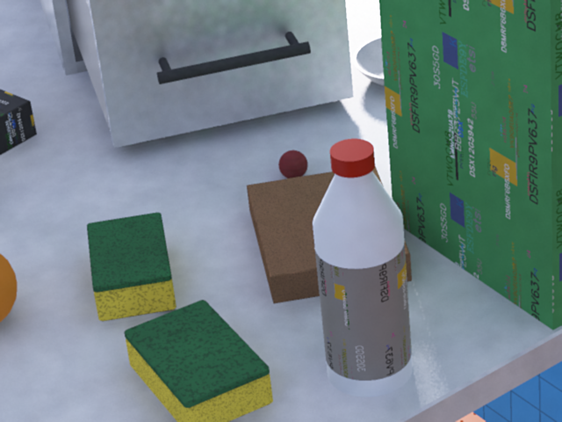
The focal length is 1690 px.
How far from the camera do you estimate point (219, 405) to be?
3.907 ft

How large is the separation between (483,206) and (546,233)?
7.3 centimetres

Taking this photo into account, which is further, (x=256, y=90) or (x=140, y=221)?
(x=256, y=90)

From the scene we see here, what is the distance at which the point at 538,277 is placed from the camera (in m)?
1.248

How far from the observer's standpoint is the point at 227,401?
1193 mm

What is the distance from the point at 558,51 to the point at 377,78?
0.446 metres

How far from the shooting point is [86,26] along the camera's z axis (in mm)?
1558

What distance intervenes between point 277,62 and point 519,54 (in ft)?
1.297

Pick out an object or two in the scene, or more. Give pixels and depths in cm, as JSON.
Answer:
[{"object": "sponge", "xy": [198, 366], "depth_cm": 120.9}, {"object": "ball", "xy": [292, 164], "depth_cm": 145.8}]

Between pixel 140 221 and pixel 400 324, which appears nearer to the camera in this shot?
pixel 400 324

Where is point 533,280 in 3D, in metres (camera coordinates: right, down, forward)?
(0.188, 0.051, 1.255)

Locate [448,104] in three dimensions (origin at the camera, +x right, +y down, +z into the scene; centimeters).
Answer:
(12.5, -8.0, 126.5)

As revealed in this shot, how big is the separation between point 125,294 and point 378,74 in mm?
420

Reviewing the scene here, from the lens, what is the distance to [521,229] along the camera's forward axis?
124.4 centimetres

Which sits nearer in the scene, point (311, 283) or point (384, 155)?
point (311, 283)

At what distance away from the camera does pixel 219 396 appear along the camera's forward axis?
1189mm

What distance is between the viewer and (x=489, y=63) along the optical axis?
1.200 metres

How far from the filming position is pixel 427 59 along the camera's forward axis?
126.6 centimetres
